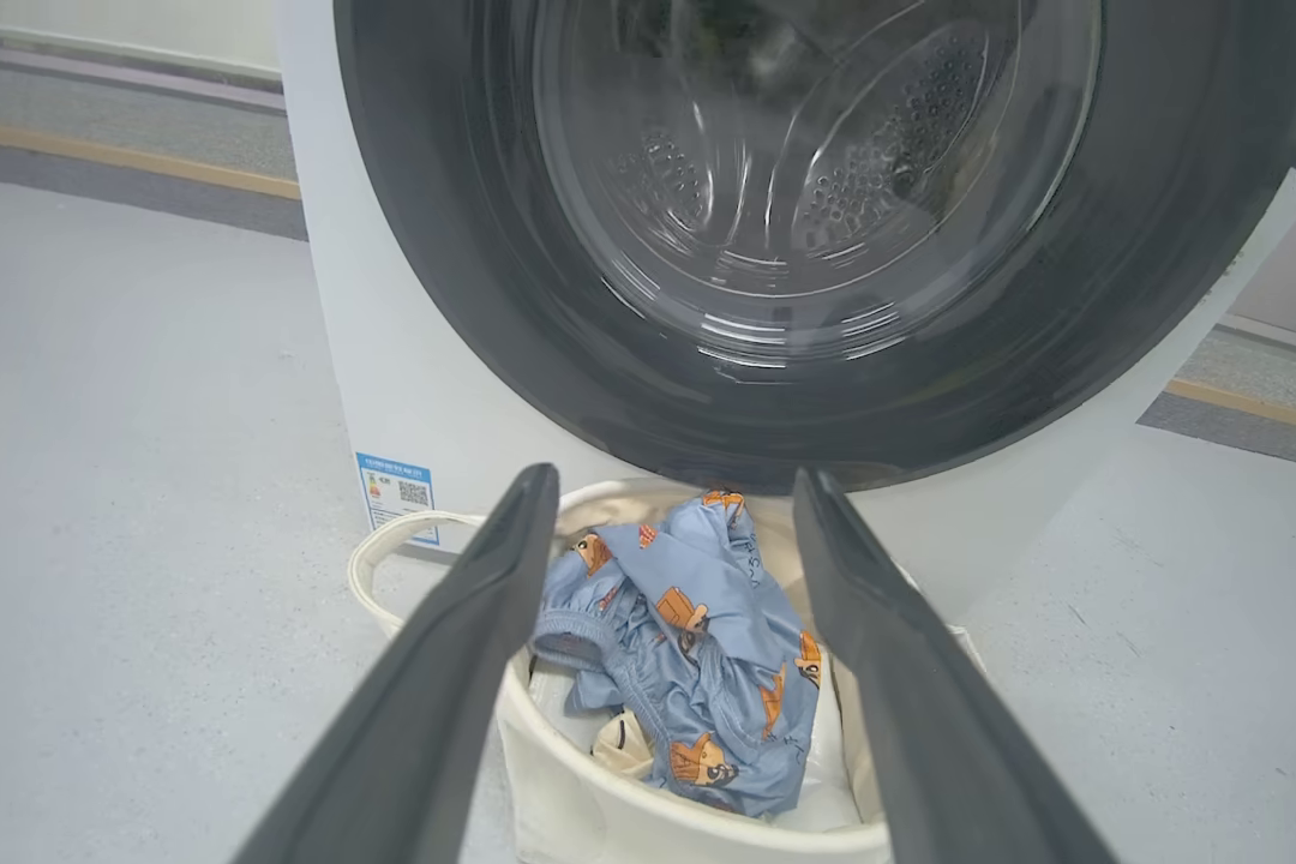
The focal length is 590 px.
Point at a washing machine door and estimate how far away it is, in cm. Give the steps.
Pixel: (471, 239)
Opposite edges: (400, 246), (1239, 246)
Size in the image = 1239 - 400 = 839 px
Real size ≈ 48.1 cm
Depth = focal length × real size / size in the image = 590 × 48.1 / 839 = 33.8 cm
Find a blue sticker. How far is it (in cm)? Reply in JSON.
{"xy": [395, 490], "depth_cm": 56.4}
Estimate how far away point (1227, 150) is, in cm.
28.4
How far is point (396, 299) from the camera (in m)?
0.425
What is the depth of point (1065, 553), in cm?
81.7
